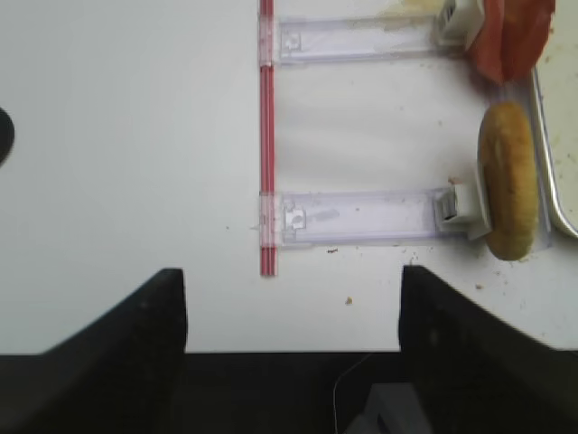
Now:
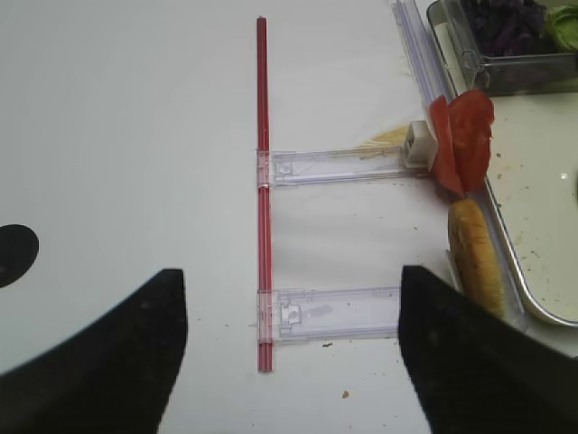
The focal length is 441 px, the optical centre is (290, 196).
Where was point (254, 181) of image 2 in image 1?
[254, 57]
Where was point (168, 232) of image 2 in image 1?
[157, 120]
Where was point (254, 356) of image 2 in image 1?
[256, 260]
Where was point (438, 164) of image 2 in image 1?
[479, 44]
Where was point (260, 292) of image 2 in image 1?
[262, 194]
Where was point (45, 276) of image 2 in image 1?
[25, 167]
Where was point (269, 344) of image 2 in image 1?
[272, 248]
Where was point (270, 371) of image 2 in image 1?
[273, 275]
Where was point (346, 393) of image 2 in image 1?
[349, 300]
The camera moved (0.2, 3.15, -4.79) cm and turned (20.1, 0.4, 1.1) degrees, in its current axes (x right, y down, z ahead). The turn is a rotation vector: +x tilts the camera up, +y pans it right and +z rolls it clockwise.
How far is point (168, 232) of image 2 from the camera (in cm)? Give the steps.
Match in image 1: (157, 120)
Lens distortion: small
Corrected for the turn = (157, 120) rotated by (-20.1, -0.4, -1.1) degrees = (153, 279)
Shift in y = 279 - 232 = 47 px
Pixels from centre = 279 - 196 = 83 px
Depth = (focal length * move down - pixels from centre * move ahead) / shift = (441 * 3.15 - 83 * (-4.79)) / 47 = (1389.15 - (-397.57)) / 47 = 1786.72 / 47 = 38.0 cm
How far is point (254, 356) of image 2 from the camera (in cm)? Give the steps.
Match in image 1: (256, 260)
Lens distortion: small
Corrected for the turn = (256, 260) rotated by (-20.1, -0.4, -1.1) degrees = (251, 435)
Shift in y = 435 - 356 = 79 px
Pixels from centre = 435 - 196 = 239 px
Depth = (focal length * move down - pixels from centre * move ahead) / shift = (441 * 3.15 - 239 * (-4.79)) / 79 = (1389.15 - (-1144.81)) / 79 = 2533.96 / 79 = 32.1 cm
